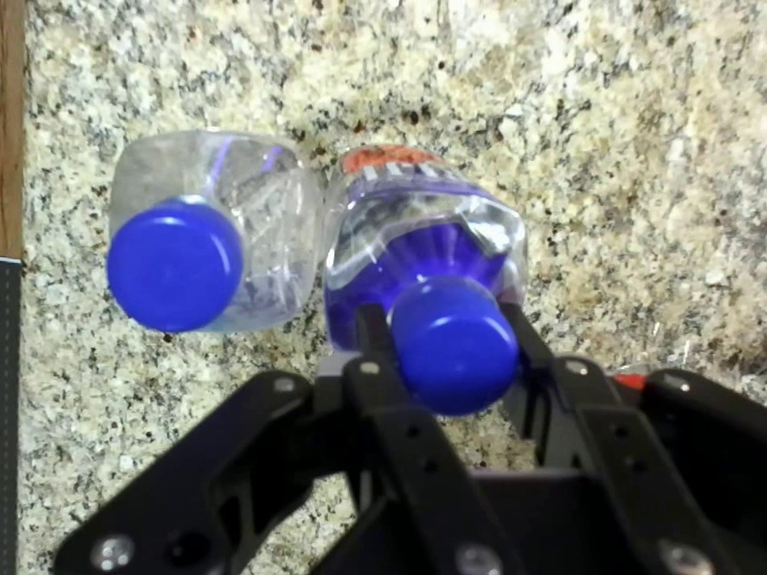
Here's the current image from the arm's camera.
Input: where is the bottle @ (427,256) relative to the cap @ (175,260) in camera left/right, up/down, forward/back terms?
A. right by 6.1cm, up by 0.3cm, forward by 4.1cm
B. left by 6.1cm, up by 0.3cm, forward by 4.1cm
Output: A
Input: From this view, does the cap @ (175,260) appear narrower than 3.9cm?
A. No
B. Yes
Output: B
